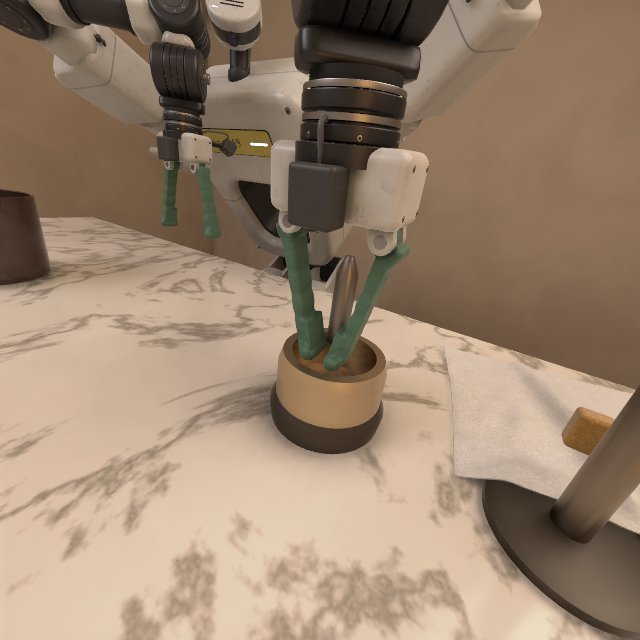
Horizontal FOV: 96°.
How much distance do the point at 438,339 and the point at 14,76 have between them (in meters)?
2.473

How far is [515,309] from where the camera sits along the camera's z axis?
171.0 centimetres

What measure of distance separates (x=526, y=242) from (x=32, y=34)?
77.47 inches

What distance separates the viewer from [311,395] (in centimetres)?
25.1

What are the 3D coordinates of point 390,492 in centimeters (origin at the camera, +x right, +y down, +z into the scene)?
(5.9, 14.5, 24.2)

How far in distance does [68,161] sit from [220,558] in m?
2.501

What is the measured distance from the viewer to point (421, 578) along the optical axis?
0.623 ft

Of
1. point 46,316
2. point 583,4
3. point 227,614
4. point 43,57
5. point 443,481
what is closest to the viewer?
point 227,614

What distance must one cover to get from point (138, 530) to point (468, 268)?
194.7 centimetres

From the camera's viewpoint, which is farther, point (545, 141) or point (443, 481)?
point (545, 141)

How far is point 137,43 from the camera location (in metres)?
1.915

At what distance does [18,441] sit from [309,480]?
247 mm

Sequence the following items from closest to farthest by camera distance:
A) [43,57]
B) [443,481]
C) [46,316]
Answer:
1. [443,481]
2. [46,316]
3. [43,57]

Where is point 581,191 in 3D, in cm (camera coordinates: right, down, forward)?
(128.4, -63.1, 141.8)

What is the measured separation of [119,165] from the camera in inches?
80.48

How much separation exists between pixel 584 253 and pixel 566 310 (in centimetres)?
30.8

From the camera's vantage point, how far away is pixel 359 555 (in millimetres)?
198

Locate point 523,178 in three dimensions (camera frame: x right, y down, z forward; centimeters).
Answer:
(107.0, -74.4, 151.8)

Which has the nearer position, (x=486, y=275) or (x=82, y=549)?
(x=82, y=549)

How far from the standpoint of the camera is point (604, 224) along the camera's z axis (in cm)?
140.9

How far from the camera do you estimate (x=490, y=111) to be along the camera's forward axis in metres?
1.508

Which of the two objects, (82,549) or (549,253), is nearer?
(82,549)

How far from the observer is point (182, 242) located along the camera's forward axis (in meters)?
2.636
